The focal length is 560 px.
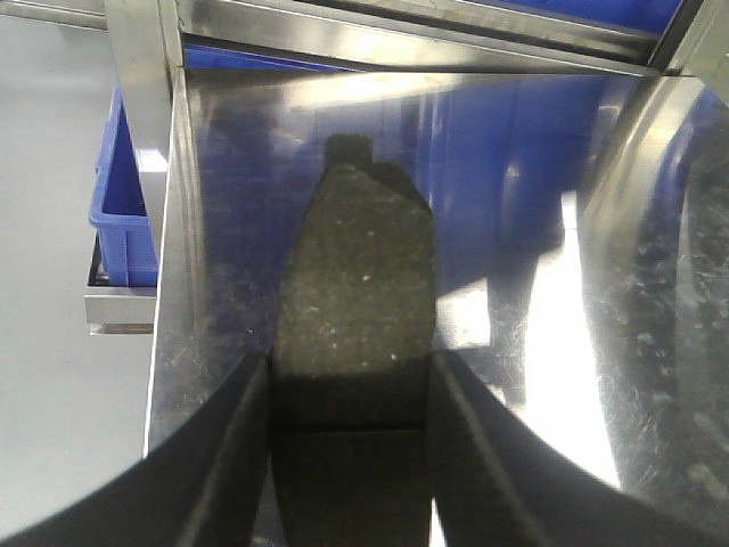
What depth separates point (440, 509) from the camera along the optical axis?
0.107 meters

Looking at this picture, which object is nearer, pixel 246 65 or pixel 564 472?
pixel 564 472

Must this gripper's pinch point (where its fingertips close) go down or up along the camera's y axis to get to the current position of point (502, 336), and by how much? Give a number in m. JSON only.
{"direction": "down", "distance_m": 0.031}

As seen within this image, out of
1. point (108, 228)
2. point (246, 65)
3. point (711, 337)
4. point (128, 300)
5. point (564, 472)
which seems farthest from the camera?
point (128, 300)

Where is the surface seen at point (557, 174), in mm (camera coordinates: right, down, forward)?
(193, -69, 528)

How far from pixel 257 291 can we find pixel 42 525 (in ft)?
1.095

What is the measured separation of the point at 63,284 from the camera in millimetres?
1239

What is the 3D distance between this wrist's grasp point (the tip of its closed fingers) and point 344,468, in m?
0.017

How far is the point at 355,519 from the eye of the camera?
0.122 m

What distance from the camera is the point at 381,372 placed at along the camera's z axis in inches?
4.63

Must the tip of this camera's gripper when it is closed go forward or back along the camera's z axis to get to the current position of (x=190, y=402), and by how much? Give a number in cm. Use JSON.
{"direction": "forward", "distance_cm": 21.0}

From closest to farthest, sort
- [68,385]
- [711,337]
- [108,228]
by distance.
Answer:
[711,337] → [108,228] → [68,385]

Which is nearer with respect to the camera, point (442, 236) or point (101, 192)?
point (442, 236)

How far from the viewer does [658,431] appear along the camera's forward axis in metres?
0.353

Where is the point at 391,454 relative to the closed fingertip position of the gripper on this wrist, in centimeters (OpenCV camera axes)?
(0.8, 1.4, 0.0)

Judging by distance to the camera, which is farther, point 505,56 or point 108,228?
point 108,228

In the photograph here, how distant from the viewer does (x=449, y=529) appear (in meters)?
0.099

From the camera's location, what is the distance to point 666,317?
41.9 centimetres

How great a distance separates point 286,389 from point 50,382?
1.161 m

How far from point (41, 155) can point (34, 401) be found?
2.450ft

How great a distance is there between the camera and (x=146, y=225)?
2.721 feet

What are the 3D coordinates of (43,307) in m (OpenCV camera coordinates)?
(-0.651, 0.125, 1.200)

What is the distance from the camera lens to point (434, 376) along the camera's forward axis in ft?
0.363

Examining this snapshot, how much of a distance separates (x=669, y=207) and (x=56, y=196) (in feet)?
4.468

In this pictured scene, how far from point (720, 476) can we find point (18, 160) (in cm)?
166.0

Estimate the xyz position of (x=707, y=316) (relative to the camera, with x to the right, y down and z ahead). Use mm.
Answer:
(267, 51, 425)

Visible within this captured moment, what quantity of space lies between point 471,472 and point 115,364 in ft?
3.872
